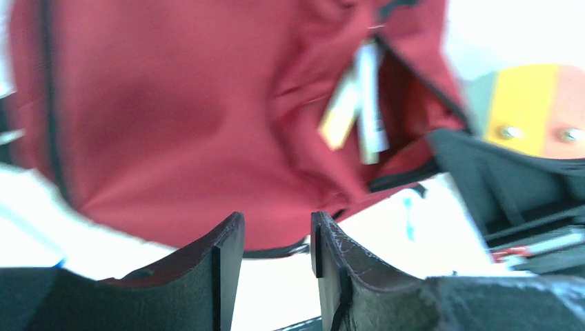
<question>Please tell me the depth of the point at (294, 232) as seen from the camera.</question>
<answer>Around 272 mm.</answer>
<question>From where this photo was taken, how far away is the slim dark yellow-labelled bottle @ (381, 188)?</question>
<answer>I don't see the slim dark yellow-labelled bottle anywhere in the frame.</answer>
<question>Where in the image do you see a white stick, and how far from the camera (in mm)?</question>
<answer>(371, 103), 281 mm</answer>
